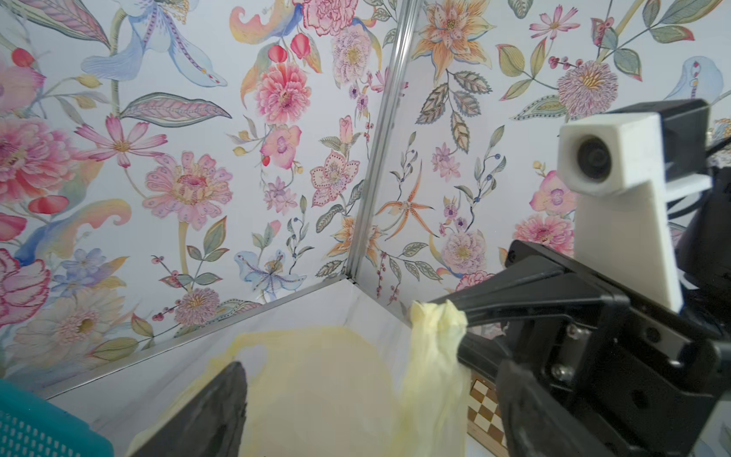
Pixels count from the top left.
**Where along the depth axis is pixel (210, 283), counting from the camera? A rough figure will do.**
The camera is 67 cm from pixel (210, 283).

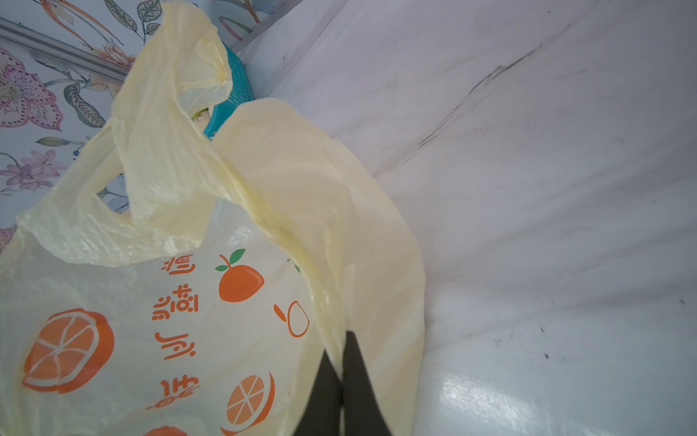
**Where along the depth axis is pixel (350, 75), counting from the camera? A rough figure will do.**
The camera is 32 cm from pixel (350, 75).

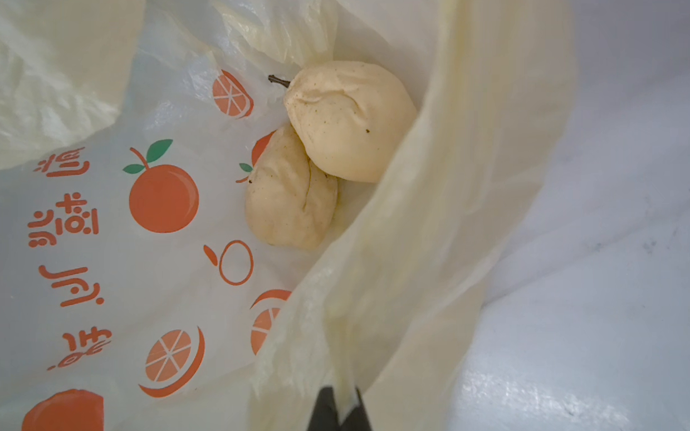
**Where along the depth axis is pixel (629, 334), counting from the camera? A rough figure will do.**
The camera is 21 cm from pixel (629, 334).

